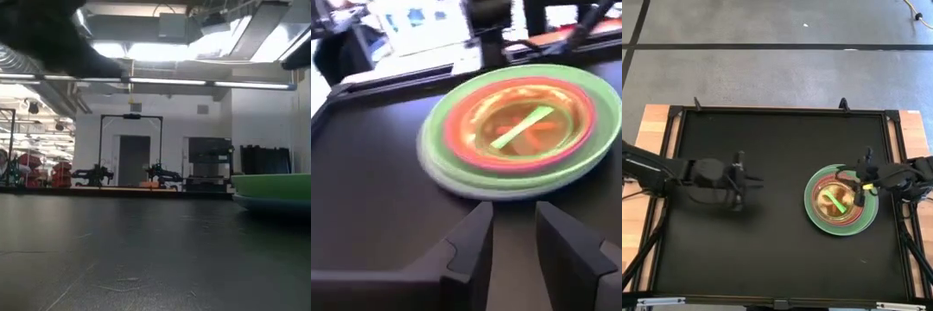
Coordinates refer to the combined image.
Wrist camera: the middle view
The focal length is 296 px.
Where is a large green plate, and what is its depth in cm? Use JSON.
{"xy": [603, 123], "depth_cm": 36.5}
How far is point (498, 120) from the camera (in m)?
0.419
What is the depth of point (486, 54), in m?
0.575
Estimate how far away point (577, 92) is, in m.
0.404
